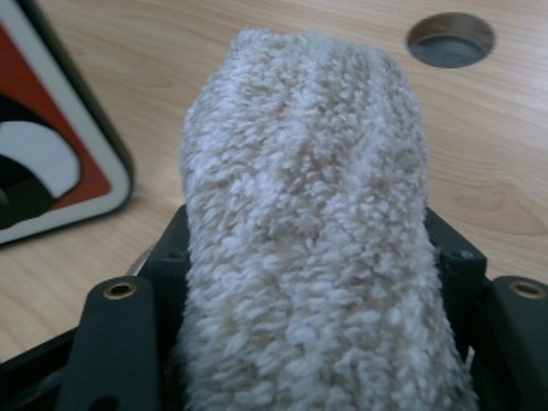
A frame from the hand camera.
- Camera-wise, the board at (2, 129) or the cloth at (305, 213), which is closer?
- the cloth
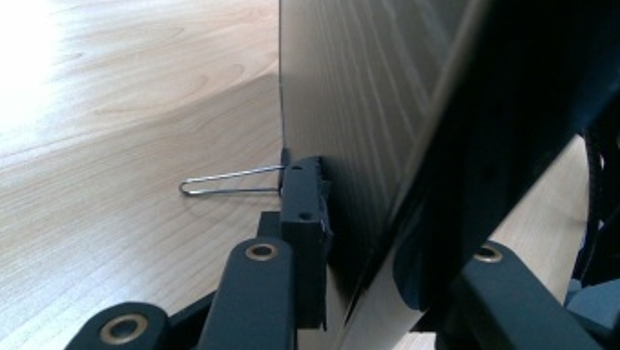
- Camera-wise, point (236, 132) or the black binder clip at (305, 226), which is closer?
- the black binder clip at (305, 226)
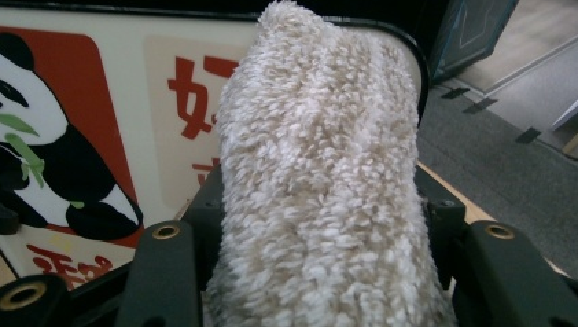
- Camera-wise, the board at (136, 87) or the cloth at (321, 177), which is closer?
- the cloth
